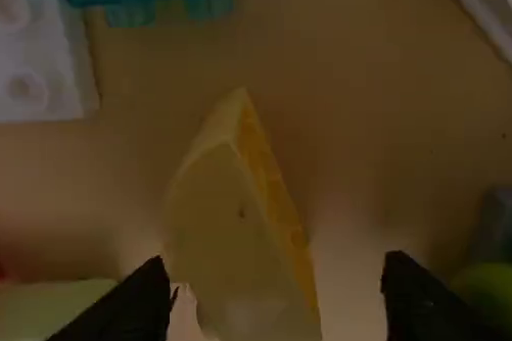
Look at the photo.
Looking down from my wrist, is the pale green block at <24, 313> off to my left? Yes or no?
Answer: Yes.
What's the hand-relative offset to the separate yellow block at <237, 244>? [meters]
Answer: 0.007 metres to the left, 0.024 metres up and 0.016 metres back, relative to the hand.
